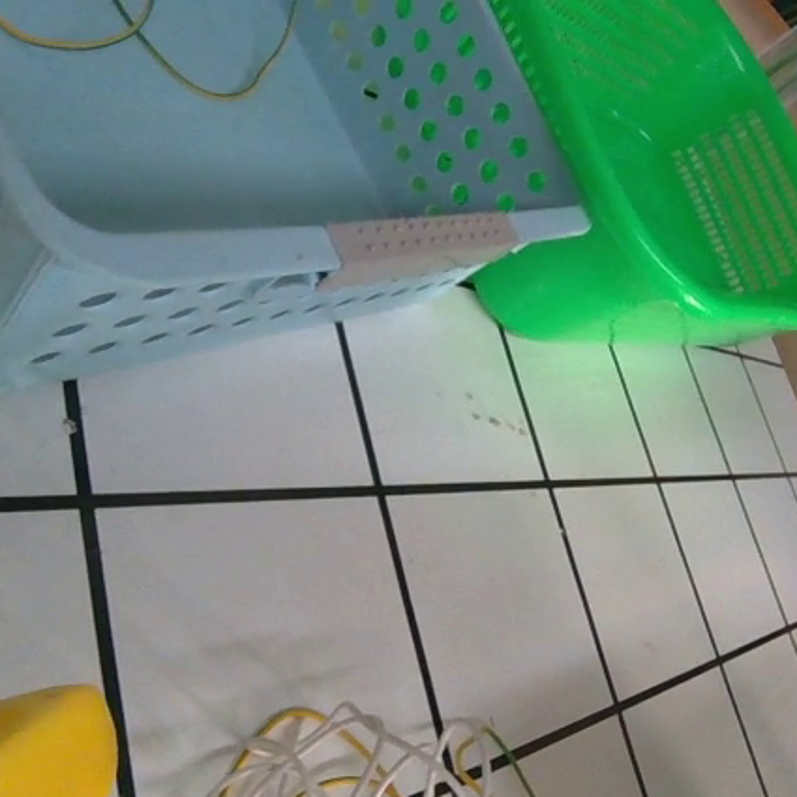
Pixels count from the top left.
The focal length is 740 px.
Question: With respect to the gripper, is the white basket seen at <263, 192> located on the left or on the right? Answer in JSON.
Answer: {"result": "left"}

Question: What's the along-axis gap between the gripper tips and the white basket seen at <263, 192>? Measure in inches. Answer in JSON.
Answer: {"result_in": 8.6}

